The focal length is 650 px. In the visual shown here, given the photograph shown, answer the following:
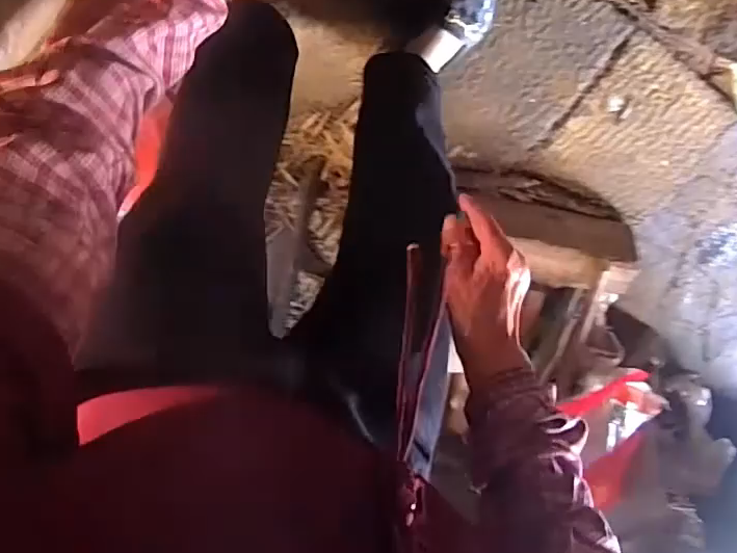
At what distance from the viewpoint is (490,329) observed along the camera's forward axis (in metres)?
0.49

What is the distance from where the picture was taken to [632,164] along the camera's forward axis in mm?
1086

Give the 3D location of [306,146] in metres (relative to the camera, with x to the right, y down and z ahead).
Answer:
(-0.107, -0.229, 1.116)

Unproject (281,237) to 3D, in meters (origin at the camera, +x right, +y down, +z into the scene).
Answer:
(-0.158, -0.072, 1.164)

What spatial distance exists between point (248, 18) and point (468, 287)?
1.435ft

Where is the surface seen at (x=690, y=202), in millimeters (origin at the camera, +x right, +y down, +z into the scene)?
(638, -115, 1139)

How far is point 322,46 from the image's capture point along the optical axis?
1.01 m

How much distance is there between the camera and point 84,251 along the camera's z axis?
0.27 m

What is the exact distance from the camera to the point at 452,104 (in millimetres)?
1051

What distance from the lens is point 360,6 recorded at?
94.3 cm

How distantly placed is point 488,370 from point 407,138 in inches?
14.16

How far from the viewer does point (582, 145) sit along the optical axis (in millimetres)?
1061

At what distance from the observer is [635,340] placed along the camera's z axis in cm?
138.2

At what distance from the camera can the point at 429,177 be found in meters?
0.72
